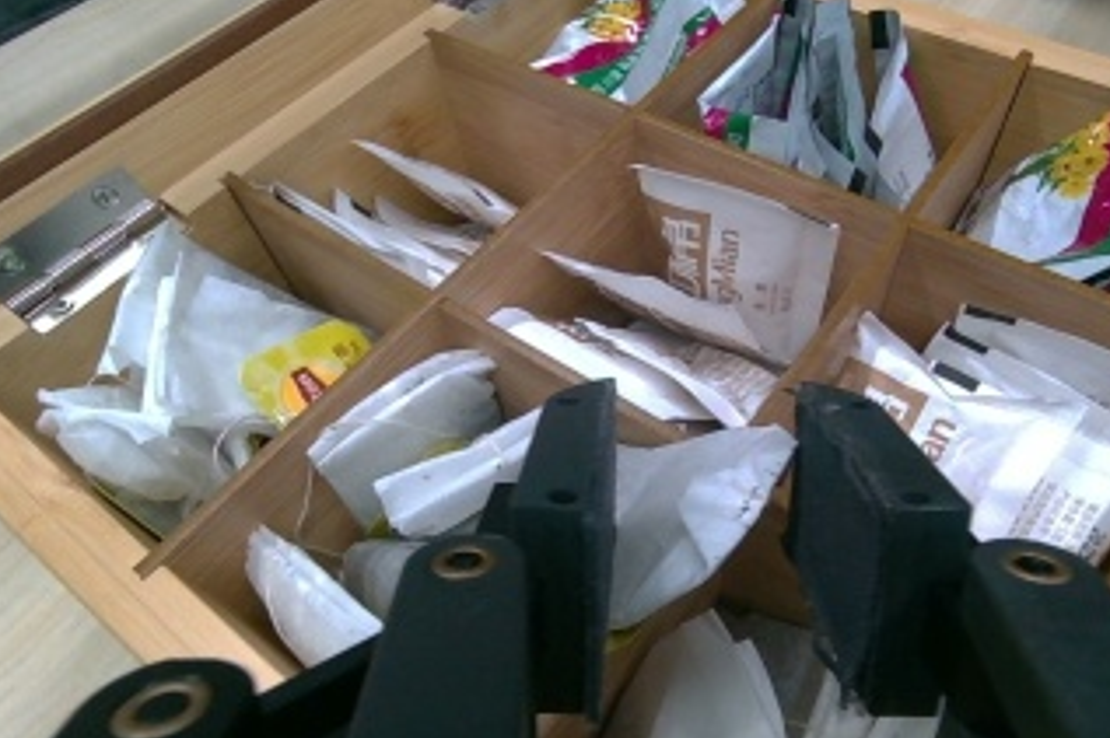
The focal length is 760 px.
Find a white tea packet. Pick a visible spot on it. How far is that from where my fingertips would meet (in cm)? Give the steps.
Where the fingertips would meet: pixel (709, 459), depth: about 11.4 cm
White tea packet: pixel (320, 620), depth: about 12.1 cm
Ahead = object depth - fingertip depth = 12.1 - 11.4 = 0.7 cm
Right of the fingertips: about -6.1 cm
Down from the fingertips: about 2.6 cm
Straight-line distance = sqrt(ahead^2 + right^2 + down^2) = sqrt(0.7^2 + (-6.1)^2 + 2.6^2) = 6.7 cm
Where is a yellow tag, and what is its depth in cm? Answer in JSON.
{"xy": [292, 372], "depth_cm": 16.1}
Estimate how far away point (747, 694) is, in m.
0.125
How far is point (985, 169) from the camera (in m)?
0.210
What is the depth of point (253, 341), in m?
0.164
